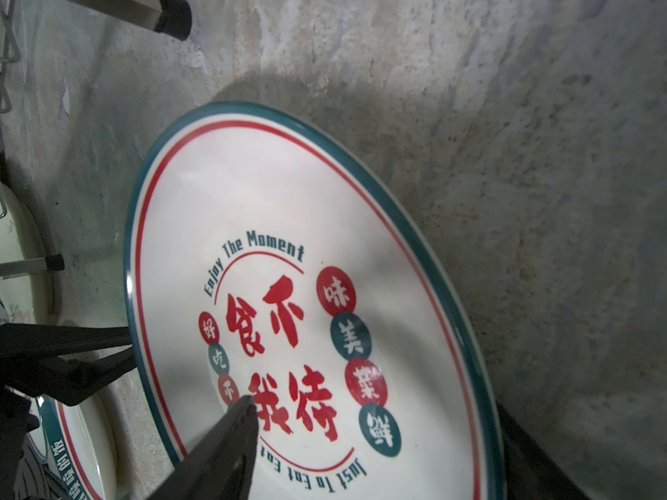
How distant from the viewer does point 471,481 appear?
83mm

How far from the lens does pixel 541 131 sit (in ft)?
0.230

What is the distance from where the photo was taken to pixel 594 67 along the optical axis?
62 millimetres

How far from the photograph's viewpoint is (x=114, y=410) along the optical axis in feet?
1.073

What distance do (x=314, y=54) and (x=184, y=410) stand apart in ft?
0.584

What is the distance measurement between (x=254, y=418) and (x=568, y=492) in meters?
0.080

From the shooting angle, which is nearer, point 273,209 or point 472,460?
point 472,460

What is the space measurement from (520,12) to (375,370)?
4.08 inches

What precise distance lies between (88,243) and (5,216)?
141mm

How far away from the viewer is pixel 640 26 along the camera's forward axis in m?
0.056

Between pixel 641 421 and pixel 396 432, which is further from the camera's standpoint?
pixel 396 432

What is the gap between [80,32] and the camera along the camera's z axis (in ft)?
0.725

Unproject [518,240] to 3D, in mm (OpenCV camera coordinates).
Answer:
(50, -2, 78)

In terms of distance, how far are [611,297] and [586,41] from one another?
5.6 cm

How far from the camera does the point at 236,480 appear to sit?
0.075m

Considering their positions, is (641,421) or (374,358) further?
(374,358)

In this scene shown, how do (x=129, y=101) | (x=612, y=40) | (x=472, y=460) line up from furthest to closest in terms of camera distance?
(x=129, y=101)
(x=472, y=460)
(x=612, y=40)

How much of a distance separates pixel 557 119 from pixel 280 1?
4.05 inches

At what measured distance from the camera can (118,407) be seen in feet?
1.043

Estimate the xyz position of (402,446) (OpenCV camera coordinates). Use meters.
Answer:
(0.023, 0.060, 0.101)

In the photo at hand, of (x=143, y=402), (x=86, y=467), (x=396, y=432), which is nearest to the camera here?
(x=396, y=432)

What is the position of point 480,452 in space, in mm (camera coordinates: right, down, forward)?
(39, 49, 78)

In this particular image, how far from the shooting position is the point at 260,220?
0.122 m
